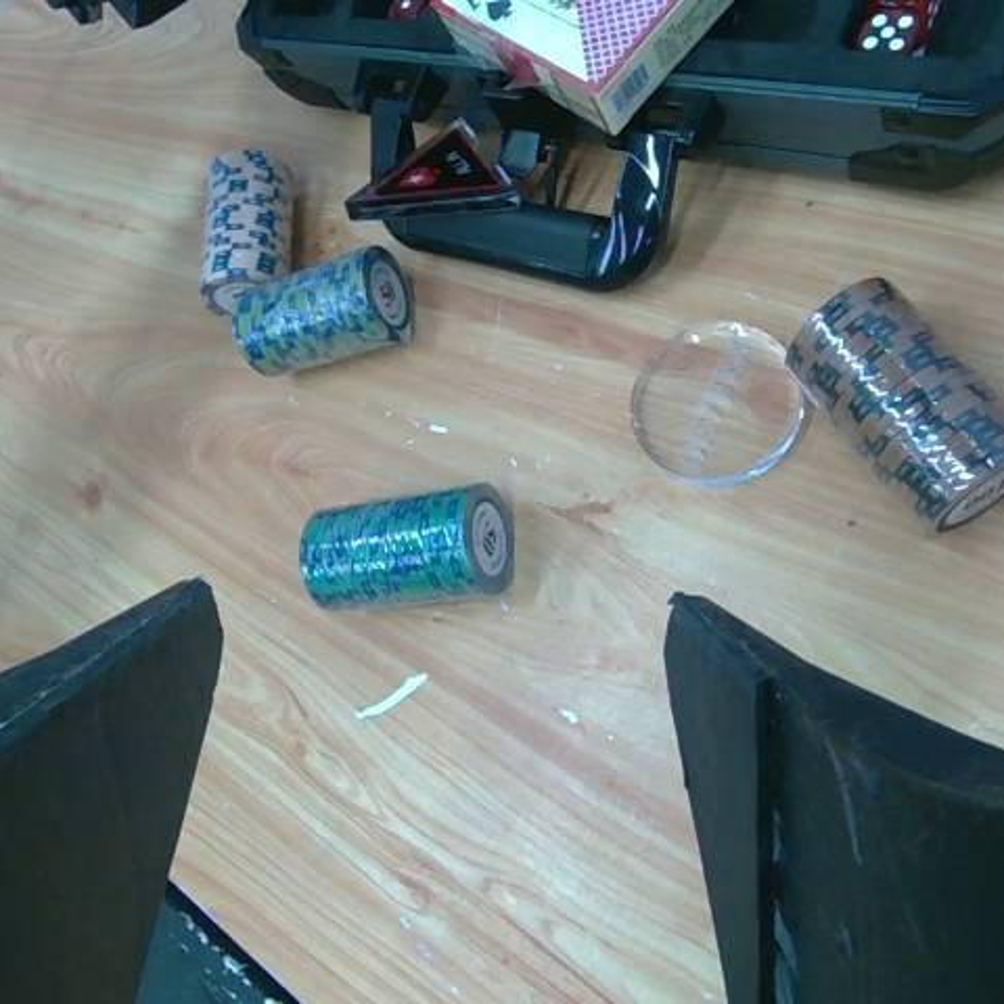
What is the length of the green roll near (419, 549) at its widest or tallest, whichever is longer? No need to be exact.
roughly 0.08 m
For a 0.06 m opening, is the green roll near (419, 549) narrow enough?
yep
